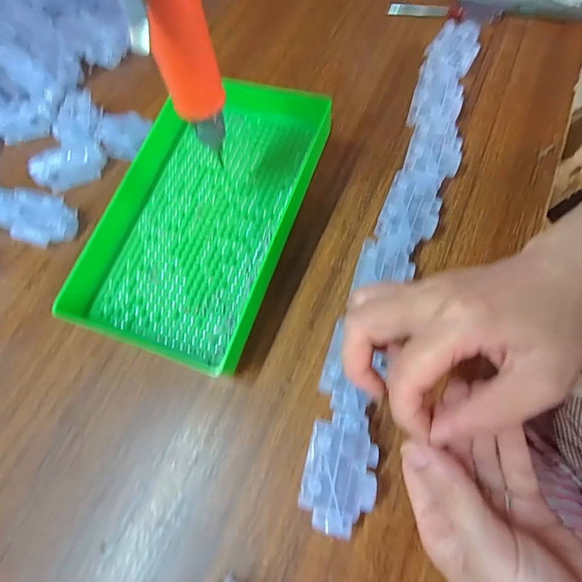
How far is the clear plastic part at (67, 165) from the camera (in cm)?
39.7
